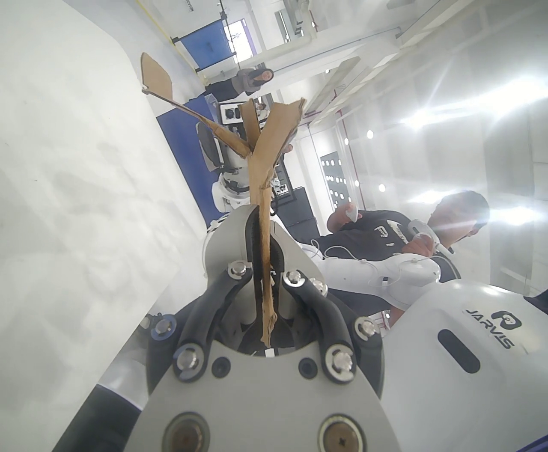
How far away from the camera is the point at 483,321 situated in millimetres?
265

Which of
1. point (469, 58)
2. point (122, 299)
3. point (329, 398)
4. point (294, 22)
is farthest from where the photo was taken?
point (294, 22)

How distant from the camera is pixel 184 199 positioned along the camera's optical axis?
1.966 ft

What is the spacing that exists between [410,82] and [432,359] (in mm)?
6369

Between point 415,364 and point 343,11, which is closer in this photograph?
point 415,364

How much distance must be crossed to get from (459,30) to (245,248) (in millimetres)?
6039

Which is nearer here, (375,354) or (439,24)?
(375,354)

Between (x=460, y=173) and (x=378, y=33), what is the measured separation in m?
3.70

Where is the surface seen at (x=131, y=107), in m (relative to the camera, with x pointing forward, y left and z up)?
(0.483, 0.332, 0.293)

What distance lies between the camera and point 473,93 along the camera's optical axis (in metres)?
3.44

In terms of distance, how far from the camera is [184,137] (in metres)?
0.67

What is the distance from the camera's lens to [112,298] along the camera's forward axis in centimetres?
26.9

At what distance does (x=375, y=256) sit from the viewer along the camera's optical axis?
82.8cm

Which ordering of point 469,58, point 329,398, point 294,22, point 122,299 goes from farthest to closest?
point 294,22 → point 469,58 → point 122,299 → point 329,398

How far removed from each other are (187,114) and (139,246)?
1.671ft

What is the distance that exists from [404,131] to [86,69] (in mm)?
6434

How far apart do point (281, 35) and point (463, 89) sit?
4.56 m

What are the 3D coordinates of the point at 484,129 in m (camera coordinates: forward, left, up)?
(3.483, -4.104, 1.811)

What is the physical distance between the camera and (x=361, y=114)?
6185 mm

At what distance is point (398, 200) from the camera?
5.81 metres

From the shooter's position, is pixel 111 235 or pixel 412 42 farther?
pixel 412 42

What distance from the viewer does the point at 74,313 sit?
0.21 meters

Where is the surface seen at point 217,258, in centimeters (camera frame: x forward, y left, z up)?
(10.5, 2.5, -1.6)
